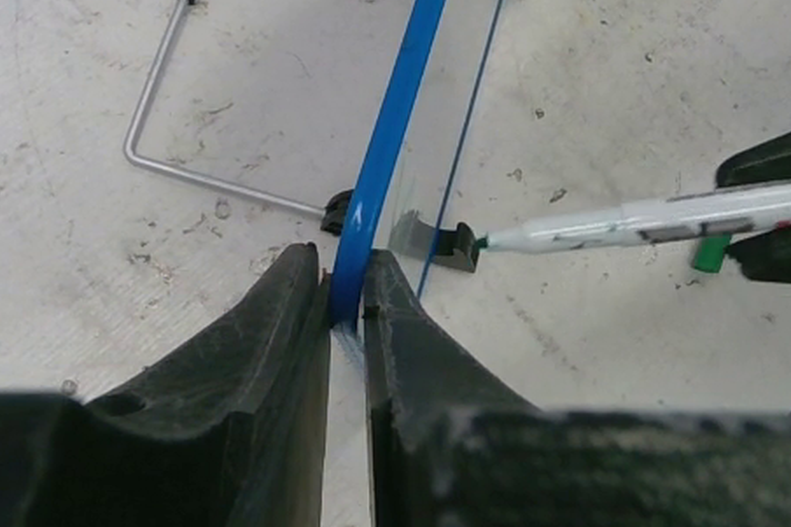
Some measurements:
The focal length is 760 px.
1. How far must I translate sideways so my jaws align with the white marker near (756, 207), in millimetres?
87 mm right or so.
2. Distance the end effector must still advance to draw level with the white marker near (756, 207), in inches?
Approximately 0.6 in.
